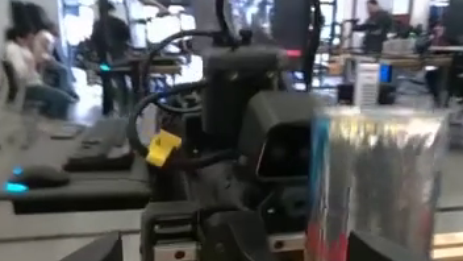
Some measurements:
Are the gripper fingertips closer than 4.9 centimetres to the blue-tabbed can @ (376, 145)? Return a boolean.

false

